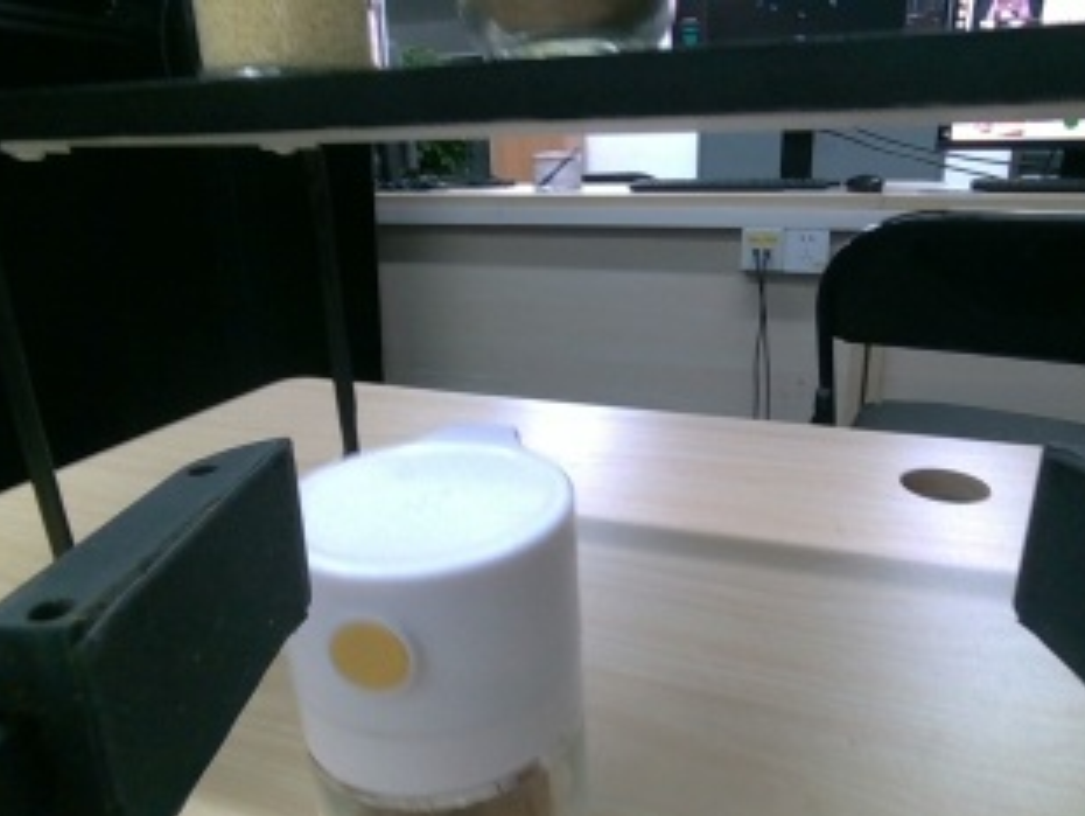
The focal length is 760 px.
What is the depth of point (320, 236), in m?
0.45
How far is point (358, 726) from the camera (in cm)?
13.6
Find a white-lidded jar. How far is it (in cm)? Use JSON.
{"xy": [435, 649], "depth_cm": 12.9}
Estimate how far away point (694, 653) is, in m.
0.31
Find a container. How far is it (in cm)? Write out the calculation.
Pixel: (264, 36)
Edge pixels: (197, 38), (383, 38)
Size in pixels = 383 - 197 = 186 px
Physical size ~ 5.3 cm
Distance = focal length * physical size / size in pixels = 760 * 5.3 / 186 = 21.7 cm
